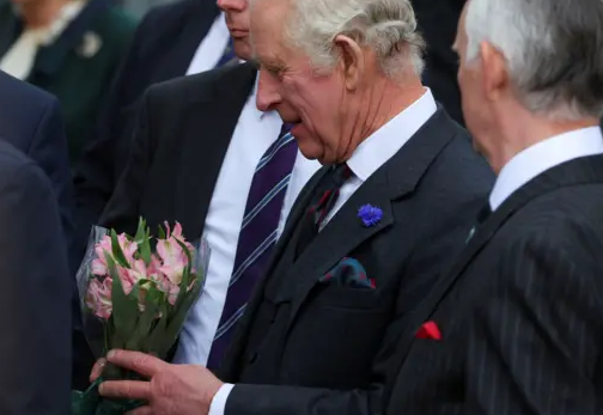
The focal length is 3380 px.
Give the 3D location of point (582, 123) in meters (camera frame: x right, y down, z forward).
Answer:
(0.49, -0.14, 5.86)

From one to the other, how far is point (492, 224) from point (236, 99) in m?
2.75

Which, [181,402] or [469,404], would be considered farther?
[181,402]

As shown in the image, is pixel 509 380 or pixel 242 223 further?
pixel 242 223

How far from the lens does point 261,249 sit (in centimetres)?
799

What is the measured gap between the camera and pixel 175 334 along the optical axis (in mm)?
7683

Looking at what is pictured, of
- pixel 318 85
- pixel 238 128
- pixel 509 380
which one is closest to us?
pixel 509 380

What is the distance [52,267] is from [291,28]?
972 mm

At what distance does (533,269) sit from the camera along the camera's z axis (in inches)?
218

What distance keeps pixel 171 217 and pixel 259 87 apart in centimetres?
93

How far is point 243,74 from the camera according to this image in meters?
8.58

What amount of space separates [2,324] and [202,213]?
1.97 metres

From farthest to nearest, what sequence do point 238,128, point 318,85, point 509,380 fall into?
point 238,128, point 318,85, point 509,380

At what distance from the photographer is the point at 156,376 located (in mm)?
7418

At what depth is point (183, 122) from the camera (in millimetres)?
8525

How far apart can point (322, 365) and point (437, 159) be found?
20.6 inches

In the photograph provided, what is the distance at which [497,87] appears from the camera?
19.2 ft

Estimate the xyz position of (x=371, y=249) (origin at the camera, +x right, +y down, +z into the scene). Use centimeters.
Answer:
(15, 9, 708)

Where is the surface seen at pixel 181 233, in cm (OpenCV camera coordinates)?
(-28, 6, 786)

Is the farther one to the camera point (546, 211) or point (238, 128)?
point (238, 128)

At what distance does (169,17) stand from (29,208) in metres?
4.15

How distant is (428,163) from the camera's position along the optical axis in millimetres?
7236

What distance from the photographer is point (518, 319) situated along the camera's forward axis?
218 inches
